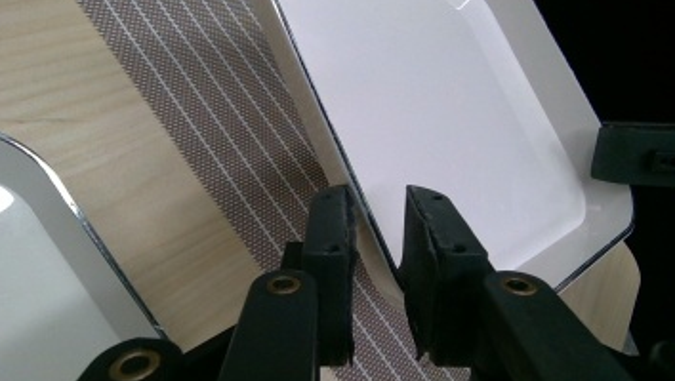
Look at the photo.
Estimate depth: the tray seen at [435, 107]. In centimetres, please. Digits only.
17.9
Tell me whether the point at [153, 324] is closer to the camera than the point at [456, 246]. True or false?
false
From where this photo was taken, how far away is the point at [111, 292]? In centimetres, please. Digits only.
13.1
Find the distance between the point at [21, 153] and the camera. In centimetres, please. Digits only.
12.9
